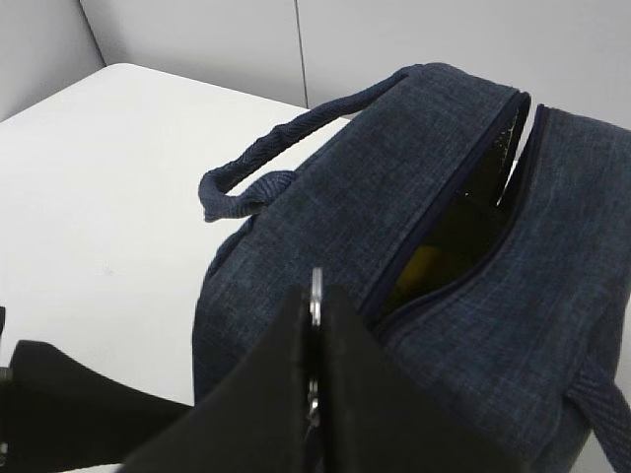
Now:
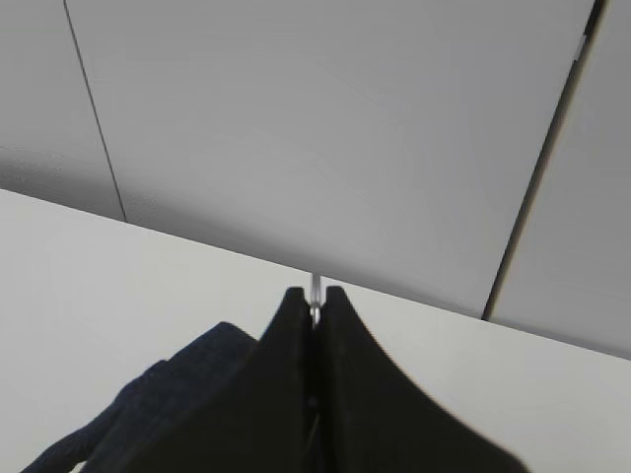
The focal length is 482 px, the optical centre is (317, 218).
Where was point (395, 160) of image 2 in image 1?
[568, 28]
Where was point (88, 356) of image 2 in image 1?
hidden
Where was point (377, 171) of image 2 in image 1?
[547, 42]
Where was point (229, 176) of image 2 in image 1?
[400, 59]
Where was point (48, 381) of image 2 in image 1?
hidden
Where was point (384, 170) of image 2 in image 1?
[555, 40]
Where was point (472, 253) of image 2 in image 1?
out of view
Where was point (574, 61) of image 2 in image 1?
out of view
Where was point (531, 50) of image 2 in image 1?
out of view
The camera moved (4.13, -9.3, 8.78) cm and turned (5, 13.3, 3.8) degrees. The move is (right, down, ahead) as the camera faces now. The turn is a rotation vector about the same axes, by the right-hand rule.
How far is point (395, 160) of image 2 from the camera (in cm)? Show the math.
Match in image 1: (568, 28)
Lens distortion: small
Corrected for the turn = (568, 28) rotated by (-5, -13.3, -3.8) degrees = (424, 78)
Disparity in y = 78 - 160 = -82 px
Pixels from centre = 78 - 218 = -140 px
Depth = (focal length * move down - pixels from centre * move ahead) / disparity = (482 * (-9.3) - (-140) * 8.78) / (-82) = (-4482.6 - (-1229.2)) / (-82) = -3253.4 / (-82) = 39.7 cm
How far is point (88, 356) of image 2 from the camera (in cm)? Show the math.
Match in image 1: hidden, so can't triangulate
Depth ~ 40.9 cm
